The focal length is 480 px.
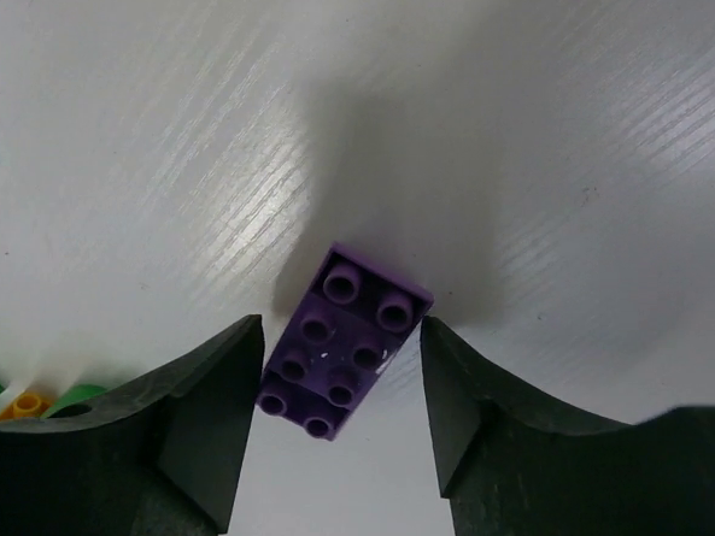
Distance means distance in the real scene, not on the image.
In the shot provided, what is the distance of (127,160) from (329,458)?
4.99 inches

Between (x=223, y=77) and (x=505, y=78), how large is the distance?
73 millimetres

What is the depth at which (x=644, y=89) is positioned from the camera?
0.367ft

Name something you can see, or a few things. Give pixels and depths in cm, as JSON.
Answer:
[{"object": "small purple lego", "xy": [343, 345], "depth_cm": 13.6}]

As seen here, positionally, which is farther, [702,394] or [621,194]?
[702,394]

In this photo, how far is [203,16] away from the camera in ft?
0.394

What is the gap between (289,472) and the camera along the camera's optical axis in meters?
0.188

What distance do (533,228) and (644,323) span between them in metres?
0.045

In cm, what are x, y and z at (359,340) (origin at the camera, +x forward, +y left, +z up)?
(13.4, -0.1, -2.0)

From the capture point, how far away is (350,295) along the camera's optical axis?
12.9 centimetres

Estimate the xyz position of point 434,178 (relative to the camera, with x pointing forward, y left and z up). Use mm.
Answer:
(129, -21, 24)

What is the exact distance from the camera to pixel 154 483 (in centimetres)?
7.4

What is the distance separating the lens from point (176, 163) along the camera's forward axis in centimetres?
13.9

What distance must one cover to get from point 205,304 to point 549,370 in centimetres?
11.4

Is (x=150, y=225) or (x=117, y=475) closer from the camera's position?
(x=117, y=475)

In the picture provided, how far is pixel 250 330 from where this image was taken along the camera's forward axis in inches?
5.25

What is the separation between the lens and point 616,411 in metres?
0.152

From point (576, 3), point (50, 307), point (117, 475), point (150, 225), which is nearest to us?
point (117, 475)
